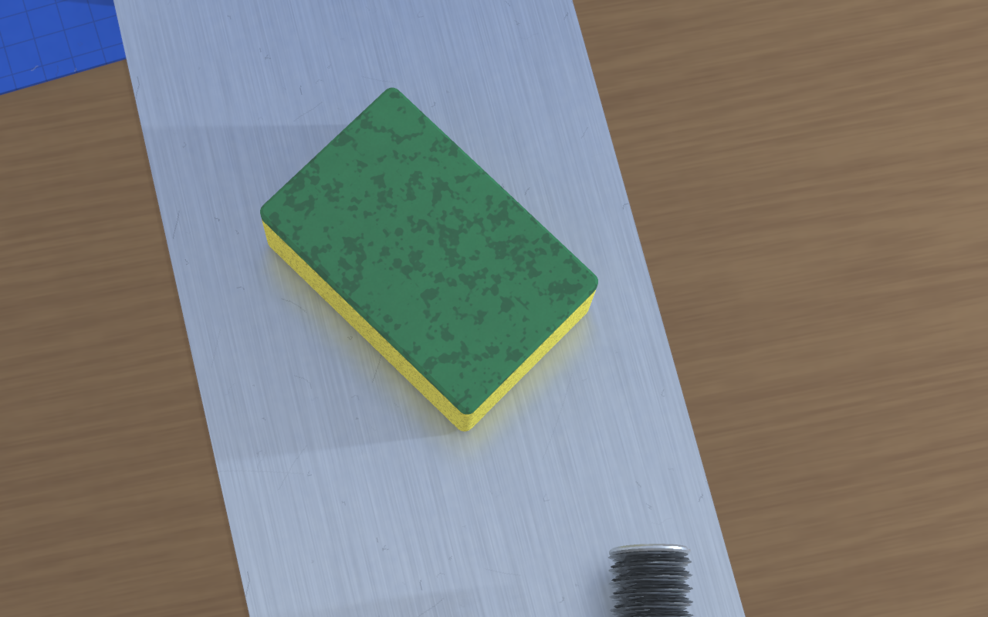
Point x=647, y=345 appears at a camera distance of 640 mm.
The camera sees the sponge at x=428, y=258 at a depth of 607 mm.
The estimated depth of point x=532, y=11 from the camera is 667 mm.
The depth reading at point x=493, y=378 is 598 mm.
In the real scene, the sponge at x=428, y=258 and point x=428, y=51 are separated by 91 mm, point to point.
